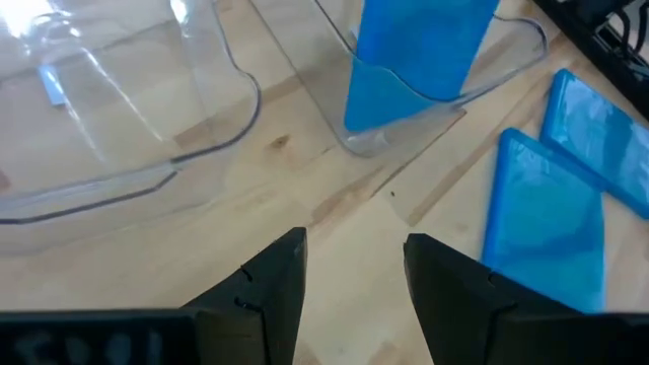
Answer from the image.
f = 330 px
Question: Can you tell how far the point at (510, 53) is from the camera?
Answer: 17.3 in

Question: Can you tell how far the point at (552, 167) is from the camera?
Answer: 14.8 in

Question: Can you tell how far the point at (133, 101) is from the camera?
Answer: 9.9 in

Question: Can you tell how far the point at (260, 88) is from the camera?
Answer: 11.5 in

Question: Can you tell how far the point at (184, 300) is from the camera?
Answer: 8.5 in

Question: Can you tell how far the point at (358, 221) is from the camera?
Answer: 10.9 in

